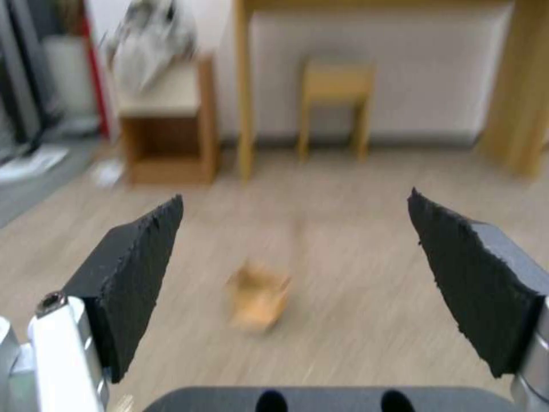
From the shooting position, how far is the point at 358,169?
4.711 ft

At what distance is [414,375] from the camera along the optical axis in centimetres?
59.4

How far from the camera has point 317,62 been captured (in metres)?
1.396

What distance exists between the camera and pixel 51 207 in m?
1.220

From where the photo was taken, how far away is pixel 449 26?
1.534 meters

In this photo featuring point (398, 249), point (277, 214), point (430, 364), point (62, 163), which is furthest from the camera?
point (62, 163)

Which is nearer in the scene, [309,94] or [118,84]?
[118,84]

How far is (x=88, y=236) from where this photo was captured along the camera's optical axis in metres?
1.020

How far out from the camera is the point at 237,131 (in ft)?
5.667

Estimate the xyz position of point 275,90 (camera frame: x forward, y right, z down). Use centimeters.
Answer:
(166.5, 0.2, -51.4)

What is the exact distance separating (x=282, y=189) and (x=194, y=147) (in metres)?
0.579

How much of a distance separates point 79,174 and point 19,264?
0.664 metres

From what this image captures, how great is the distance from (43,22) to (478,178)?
2681 millimetres

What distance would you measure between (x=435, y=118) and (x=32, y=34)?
254.9cm

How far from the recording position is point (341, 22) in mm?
1549

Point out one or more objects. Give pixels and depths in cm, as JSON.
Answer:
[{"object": "bag", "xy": [257, 294], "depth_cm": 71.9}]

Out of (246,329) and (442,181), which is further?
(442,181)

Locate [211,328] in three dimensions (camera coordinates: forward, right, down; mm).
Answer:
(700, -162, 233)
